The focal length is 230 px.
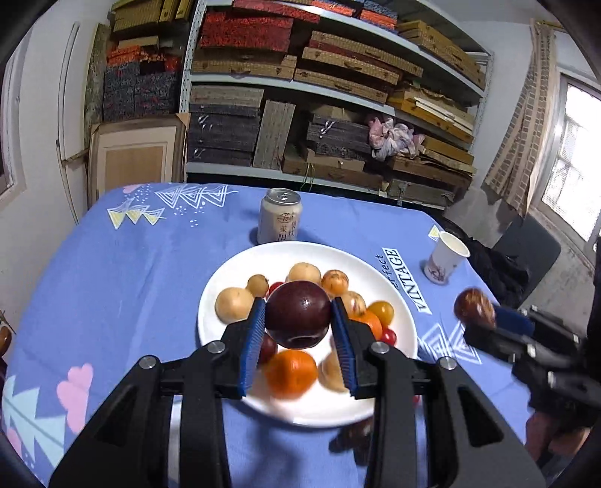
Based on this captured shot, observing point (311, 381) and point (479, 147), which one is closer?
point (311, 381)

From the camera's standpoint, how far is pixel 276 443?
15.4 centimetres

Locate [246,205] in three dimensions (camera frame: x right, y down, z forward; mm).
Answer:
(-100, -82, 445)

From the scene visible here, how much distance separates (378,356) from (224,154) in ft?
4.306

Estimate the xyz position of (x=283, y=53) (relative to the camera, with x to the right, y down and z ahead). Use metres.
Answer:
(-0.065, -0.948, 0.835)

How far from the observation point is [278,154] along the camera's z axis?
123.9cm

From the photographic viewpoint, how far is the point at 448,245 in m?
0.343

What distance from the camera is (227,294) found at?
9.38 inches

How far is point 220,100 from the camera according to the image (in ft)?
3.241

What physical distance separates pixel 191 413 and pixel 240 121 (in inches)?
50.47

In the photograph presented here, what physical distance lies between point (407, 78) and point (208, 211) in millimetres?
1562

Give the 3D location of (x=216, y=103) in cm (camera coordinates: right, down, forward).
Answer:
(-42.2, -75.6, 99.3)

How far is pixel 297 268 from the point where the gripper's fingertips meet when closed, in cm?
17.0

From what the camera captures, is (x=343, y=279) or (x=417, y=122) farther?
(x=417, y=122)

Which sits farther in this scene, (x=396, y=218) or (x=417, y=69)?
(x=417, y=69)

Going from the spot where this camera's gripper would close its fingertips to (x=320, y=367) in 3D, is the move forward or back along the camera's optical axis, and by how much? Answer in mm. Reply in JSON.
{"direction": "forward", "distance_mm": 92}

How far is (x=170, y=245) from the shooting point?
0.332 metres

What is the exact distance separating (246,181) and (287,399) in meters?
1.274

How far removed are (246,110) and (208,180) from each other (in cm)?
47.0

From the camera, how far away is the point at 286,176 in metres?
1.284

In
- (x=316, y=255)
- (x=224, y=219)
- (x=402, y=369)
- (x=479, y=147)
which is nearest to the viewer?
(x=402, y=369)

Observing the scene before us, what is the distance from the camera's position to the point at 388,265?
40.3cm

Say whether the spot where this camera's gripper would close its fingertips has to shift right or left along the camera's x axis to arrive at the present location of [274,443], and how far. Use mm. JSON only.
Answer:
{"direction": "left", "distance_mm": 20}

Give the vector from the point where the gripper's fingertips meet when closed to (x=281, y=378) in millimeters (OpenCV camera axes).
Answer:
(-12, 74, 39)

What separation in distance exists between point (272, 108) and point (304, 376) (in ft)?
4.055

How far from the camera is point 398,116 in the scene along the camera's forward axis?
3.626ft

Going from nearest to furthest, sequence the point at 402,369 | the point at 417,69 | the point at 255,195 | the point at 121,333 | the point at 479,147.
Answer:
the point at 402,369 → the point at 121,333 → the point at 255,195 → the point at 417,69 → the point at 479,147
